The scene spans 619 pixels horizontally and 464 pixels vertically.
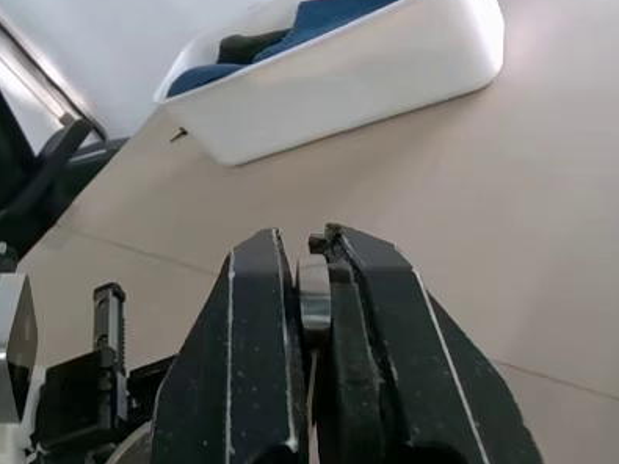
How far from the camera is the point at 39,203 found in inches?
33.71

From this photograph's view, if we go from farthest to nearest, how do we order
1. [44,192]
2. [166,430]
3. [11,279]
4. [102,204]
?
[44,192] → [102,204] → [11,279] → [166,430]

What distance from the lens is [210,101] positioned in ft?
1.505

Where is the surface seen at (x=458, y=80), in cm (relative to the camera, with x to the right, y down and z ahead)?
(9.2, -9.5, 39.5)

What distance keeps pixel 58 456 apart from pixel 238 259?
0.176m

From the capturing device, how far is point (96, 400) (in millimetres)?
221

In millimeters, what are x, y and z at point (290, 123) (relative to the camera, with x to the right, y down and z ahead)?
(-14, -81, 456)

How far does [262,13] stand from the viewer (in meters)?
0.501

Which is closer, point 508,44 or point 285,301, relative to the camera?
point 285,301

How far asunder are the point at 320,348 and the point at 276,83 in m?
0.377

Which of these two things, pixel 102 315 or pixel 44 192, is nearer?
pixel 102 315

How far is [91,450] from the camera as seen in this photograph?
0.217 m

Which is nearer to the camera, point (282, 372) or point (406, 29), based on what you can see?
point (282, 372)

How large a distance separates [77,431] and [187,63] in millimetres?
380

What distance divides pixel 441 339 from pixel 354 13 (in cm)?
39.8

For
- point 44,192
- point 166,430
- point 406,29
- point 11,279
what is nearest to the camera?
point 166,430

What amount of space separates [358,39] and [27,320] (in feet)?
0.859

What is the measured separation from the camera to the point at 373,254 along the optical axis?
82 mm

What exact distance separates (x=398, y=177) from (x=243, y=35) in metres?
0.203

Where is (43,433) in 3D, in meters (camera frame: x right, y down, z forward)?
(-0.096, 0.073, 0.216)

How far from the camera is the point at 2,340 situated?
0.193 meters

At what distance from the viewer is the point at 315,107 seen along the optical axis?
0.438 meters

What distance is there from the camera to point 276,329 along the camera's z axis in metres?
0.067
